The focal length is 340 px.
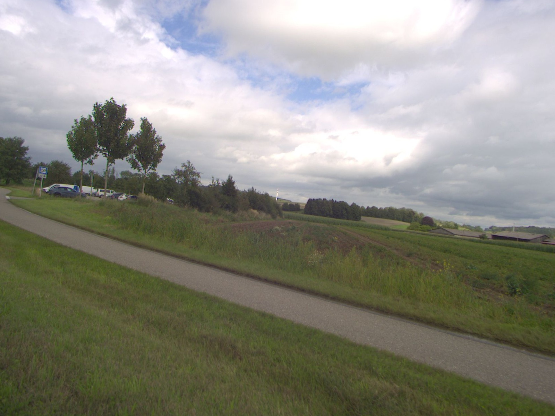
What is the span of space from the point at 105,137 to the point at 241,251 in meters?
16.0

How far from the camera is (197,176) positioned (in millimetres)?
39449

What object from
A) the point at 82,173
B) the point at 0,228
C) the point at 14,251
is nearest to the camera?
the point at 14,251

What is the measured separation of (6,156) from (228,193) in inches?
2142

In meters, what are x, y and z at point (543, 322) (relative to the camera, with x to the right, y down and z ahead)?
(5.50, 2.28, 7.14)

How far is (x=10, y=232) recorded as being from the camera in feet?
33.7

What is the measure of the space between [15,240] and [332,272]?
881 centimetres

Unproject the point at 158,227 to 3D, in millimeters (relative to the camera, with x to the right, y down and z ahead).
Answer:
(-4943, 769, 14033)

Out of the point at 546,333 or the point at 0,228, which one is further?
the point at 0,228

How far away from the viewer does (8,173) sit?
2920 inches

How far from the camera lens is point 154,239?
13148 millimetres

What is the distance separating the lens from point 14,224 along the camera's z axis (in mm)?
12998

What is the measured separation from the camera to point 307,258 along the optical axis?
33.2 ft

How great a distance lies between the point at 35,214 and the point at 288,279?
1786cm

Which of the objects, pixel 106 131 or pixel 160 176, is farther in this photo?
pixel 160 176

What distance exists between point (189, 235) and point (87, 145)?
20.3 m

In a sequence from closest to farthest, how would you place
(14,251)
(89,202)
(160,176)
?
(14,251) → (89,202) → (160,176)

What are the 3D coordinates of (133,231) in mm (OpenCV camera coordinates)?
(-6255, 1001, 14649)

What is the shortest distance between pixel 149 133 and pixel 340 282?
2643cm

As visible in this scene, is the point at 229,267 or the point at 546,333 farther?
the point at 229,267

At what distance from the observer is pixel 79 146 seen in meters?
27.9

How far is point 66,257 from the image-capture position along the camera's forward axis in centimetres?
777

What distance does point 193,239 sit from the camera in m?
12.7
